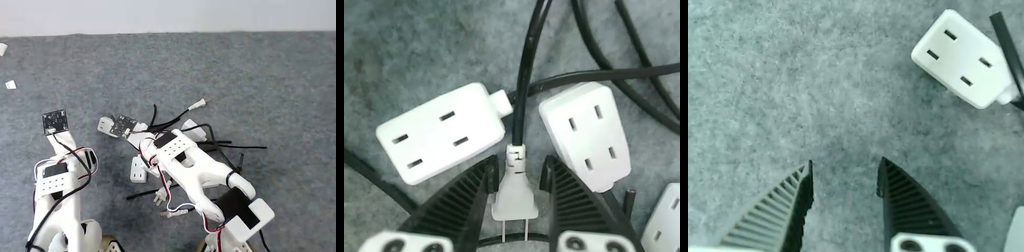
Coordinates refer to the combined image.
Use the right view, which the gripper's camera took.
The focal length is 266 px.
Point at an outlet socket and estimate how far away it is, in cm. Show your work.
Location: (964, 60)
Edge pixels: (927, 30), (1013, 99)
Size in the image = sqrt((1013 - 927)^2 + (99 - 30)^2) = 110 px
Physical size: about 5.8 cm
Depth = focal length * physical size / size in the image = 266 * 5.8 / 110 = 14.0 cm
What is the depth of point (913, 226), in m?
0.083
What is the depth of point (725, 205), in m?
0.144
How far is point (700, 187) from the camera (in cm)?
14.4
